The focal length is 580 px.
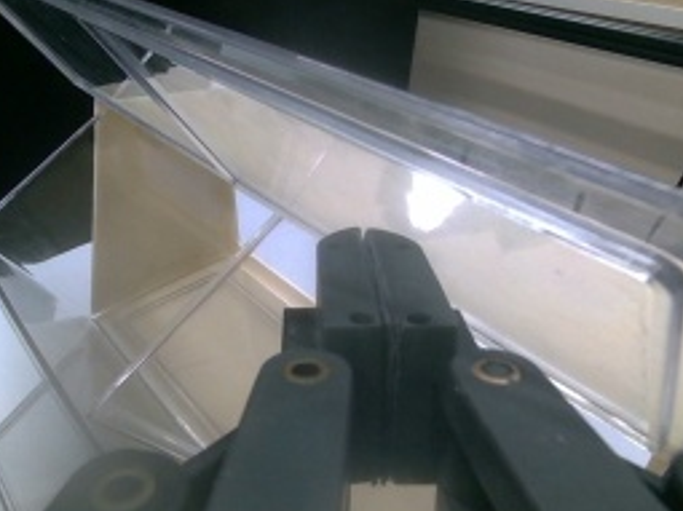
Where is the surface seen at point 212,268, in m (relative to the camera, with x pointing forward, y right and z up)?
(0.348, -0.078, -0.008)

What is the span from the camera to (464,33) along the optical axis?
161.9cm

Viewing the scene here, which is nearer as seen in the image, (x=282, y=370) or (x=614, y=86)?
(x=282, y=370)

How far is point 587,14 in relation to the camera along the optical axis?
1365 millimetres

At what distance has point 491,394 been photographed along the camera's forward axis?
0.223ft

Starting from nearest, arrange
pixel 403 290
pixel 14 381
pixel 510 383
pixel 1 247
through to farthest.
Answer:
pixel 510 383 → pixel 403 290 → pixel 1 247 → pixel 14 381

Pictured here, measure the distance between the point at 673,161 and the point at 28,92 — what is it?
1.378m

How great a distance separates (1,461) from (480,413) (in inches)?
12.41

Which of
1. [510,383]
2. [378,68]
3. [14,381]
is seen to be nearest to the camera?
[510,383]

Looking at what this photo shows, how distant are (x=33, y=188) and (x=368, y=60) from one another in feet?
4.000

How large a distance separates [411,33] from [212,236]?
1.230 meters

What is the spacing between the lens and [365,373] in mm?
82

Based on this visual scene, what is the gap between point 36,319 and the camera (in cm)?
24.4

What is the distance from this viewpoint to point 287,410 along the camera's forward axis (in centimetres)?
6.3

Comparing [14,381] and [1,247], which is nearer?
[1,247]

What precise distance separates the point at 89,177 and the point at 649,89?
1415 millimetres

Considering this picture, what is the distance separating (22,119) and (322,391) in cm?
99.3

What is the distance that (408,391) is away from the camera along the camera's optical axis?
0.273ft

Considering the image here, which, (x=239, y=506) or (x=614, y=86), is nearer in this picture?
(x=239, y=506)

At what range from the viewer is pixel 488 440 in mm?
62

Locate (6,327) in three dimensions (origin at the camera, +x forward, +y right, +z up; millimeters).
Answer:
(493, -292, -63)

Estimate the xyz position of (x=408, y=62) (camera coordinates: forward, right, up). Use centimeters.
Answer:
(146.7, 16.7, 48.8)

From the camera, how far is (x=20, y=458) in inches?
11.74
